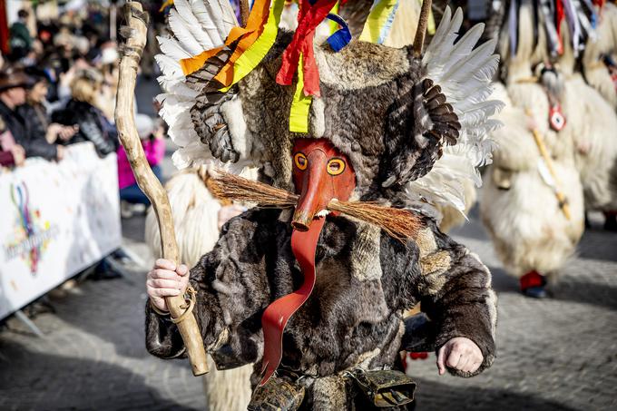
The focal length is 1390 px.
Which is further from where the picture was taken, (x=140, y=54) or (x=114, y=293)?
(x=114, y=293)

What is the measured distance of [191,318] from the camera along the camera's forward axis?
12.5 ft

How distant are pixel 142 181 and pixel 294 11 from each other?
2729mm

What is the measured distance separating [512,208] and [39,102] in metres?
5.12

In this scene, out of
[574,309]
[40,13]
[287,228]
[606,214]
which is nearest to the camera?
[287,228]

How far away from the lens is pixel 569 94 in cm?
1066

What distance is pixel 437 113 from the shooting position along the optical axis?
4.03 metres

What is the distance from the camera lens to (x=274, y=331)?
13.3 ft

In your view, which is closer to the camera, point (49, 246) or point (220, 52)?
point (220, 52)

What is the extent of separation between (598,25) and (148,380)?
459 centimetres

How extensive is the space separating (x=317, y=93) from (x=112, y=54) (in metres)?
18.3

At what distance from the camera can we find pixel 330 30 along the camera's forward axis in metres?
5.14

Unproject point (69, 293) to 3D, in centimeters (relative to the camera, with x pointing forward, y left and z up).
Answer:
(1269, 218, -80)

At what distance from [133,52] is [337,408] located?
4.37ft

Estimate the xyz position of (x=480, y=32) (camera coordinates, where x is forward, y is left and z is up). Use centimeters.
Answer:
(392, -49, 49)

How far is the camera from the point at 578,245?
14.4 meters

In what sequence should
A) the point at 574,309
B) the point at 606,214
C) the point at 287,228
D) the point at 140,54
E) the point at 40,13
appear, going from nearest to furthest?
the point at 140,54 → the point at 287,228 → the point at 574,309 → the point at 606,214 → the point at 40,13

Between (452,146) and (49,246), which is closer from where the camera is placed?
(452,146)

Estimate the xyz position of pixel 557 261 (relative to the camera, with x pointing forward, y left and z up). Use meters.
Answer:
(10.85, -1.95, -0.44)

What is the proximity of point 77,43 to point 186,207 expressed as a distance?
77.5 feet

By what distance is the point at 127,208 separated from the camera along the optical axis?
18.3m

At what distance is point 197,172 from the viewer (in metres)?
7.08

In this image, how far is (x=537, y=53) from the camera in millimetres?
10609
